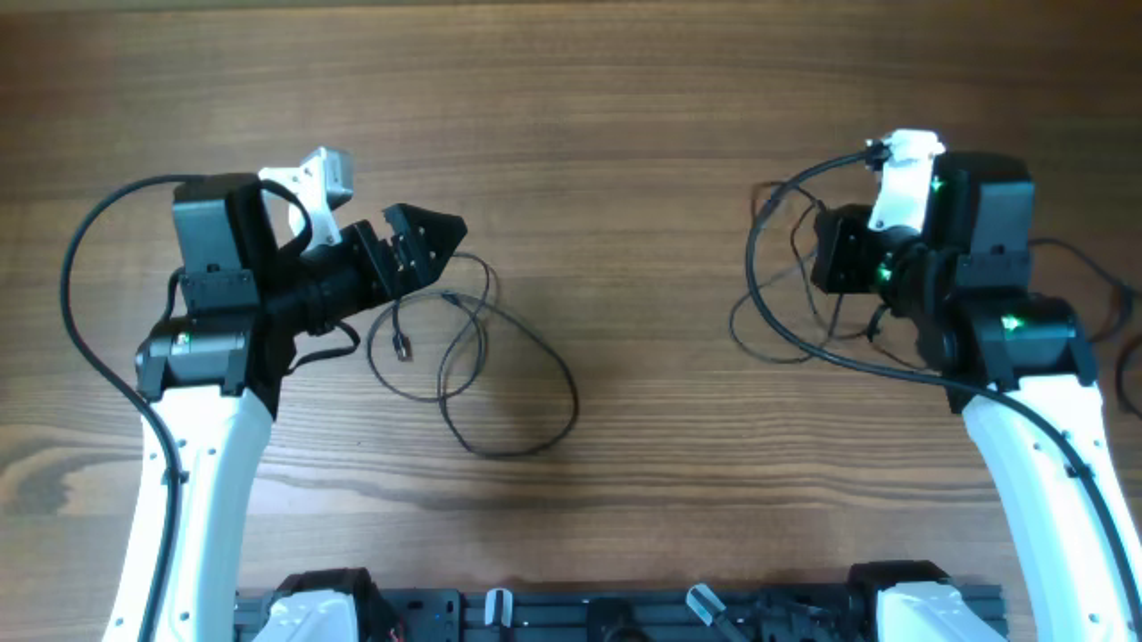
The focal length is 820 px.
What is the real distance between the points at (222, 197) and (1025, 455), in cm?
51.2
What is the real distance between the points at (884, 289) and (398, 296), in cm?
37.2
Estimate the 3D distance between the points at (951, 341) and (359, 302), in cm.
43.0
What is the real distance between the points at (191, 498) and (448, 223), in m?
0.307
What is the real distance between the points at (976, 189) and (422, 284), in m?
0.393
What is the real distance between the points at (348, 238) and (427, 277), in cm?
6.8
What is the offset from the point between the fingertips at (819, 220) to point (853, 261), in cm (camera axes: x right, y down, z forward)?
-0.1, 4.4, -9.2
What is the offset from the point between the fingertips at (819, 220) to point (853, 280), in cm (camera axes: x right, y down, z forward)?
0.2, 5.9, -8.4
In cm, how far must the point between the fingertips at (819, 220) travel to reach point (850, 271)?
10.3
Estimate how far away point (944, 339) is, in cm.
50.4
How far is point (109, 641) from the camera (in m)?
0.413
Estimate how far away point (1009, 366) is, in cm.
47.9
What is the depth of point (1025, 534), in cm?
46.3
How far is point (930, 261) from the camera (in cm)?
58.2
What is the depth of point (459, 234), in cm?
68.4
